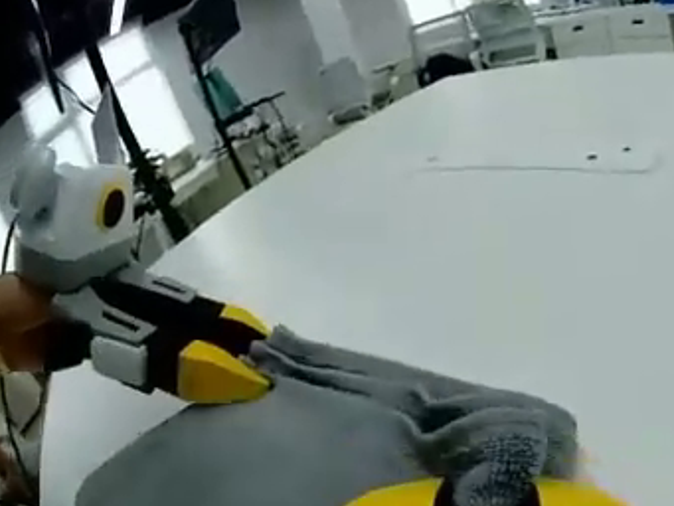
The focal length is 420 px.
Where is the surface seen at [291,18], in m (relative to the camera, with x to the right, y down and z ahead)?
(-0.785, -2.901, 4.671)

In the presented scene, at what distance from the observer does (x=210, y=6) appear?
67.37 inches

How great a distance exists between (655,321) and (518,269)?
9.5 cm

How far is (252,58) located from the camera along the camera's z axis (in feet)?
15.023

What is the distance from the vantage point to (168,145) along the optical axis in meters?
4.410

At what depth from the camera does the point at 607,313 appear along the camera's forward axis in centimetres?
16.9

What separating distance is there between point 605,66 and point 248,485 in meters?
0.834

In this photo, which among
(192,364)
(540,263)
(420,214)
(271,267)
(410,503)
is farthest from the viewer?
(271,267)

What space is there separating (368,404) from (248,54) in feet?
16.900

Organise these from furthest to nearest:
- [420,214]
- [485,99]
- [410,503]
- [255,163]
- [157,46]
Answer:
[157,46] → [255,163] → [485,99] → [420,214] → [410,503]

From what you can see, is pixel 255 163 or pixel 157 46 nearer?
pixel 255 163

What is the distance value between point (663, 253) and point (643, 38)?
2.573m

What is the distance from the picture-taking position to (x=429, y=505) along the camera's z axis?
0.083 metres

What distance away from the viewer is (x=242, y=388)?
20.1cm

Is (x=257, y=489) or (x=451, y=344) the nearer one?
(x=257, y=489)

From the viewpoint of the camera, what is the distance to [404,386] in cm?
15.3

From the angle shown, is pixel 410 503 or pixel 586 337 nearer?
pixel 410 503

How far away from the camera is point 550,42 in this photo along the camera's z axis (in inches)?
92.87

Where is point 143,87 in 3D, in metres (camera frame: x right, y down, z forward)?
(-2.368, -1.865, 4.182)

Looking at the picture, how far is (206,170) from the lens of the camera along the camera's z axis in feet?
7.440

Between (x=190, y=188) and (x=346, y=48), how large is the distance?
2.694 m

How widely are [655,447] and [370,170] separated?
50.3 centimetres

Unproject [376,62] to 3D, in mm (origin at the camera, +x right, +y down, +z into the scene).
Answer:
(296, -2030, 4132)
